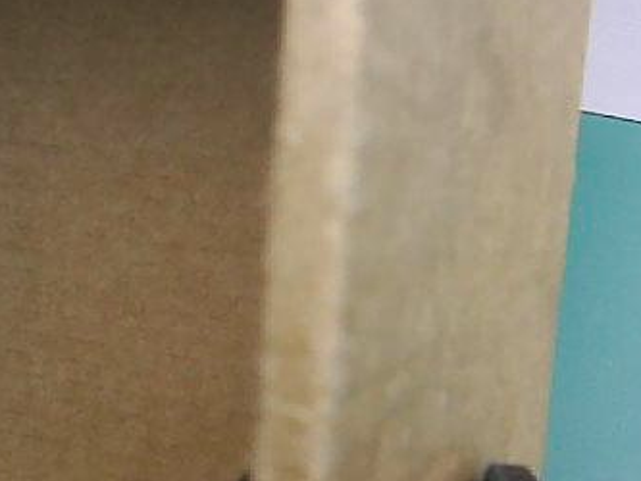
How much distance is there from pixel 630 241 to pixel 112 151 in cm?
49.4

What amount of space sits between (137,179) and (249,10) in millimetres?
40

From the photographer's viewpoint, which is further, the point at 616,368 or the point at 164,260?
the point at 616,368

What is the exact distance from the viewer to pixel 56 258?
0.653 feet

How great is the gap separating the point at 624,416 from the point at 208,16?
43.7 centimetres

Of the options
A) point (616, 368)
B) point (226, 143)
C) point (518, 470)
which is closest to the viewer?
point (518, 470)

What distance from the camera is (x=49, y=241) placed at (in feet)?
0.66

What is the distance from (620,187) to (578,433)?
192 millimetres

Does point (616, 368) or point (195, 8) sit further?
point (616, 368)

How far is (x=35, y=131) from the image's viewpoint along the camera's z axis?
7.90 inches

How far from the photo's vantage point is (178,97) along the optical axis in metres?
0.19

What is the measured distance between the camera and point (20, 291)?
203mm

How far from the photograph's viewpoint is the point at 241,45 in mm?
183

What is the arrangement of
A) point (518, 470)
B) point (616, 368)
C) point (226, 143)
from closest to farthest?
point (518, 470) < point (226, 143) < point (616, 368)

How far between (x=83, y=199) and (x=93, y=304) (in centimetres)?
2.1

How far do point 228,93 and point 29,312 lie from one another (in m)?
0.06

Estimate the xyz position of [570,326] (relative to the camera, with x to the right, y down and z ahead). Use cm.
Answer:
(15.8, 5.4, 59.1)

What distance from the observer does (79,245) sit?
19.7 centimetres

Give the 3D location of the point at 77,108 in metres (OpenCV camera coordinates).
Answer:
(-0.048, -0.026, 0.196)

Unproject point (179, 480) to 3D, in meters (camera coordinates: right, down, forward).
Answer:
(-0.028, 0.047, 0.189)

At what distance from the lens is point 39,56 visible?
0.656 ft

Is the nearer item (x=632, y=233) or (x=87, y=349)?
(x=87, y=349)

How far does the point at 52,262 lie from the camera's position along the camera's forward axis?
200mm
